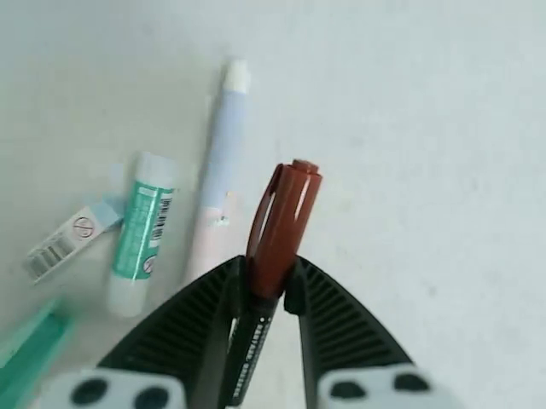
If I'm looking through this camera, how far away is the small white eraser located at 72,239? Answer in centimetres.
It's roughly 20.4 centimetres from the lens.
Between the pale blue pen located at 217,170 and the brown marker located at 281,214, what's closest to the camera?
That would be the brown marker.
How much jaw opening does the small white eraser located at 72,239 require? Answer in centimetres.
Close to 1.6 centimetres.
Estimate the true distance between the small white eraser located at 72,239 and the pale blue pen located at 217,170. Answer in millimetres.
roughly 85 millimetres
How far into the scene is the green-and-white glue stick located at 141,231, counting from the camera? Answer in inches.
Depth: 7.5 inches.
